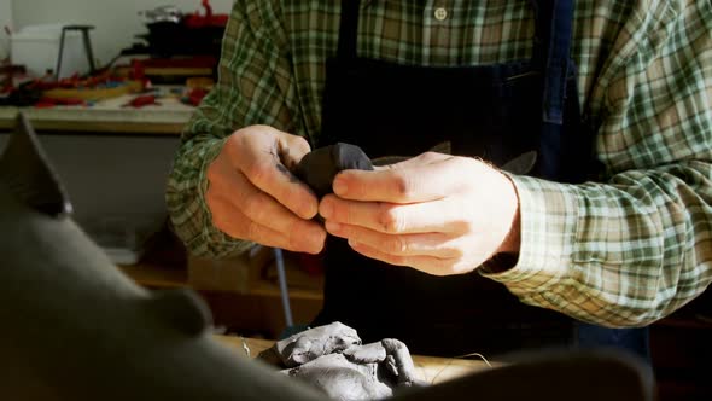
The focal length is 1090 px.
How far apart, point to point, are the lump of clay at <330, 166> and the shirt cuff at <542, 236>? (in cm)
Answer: Roughly 20.5 centimeters
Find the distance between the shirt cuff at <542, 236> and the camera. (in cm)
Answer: Roughly 92.2 centimeters
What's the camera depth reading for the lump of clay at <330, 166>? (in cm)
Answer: Roughly 83.5 centimeters
